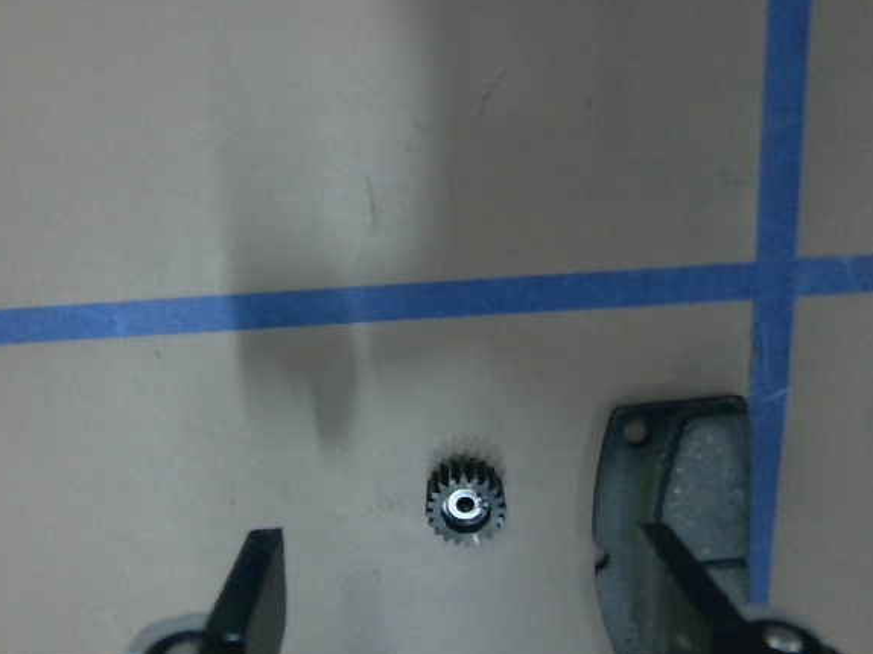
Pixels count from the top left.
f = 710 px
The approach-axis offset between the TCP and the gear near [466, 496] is 1.4 inches.
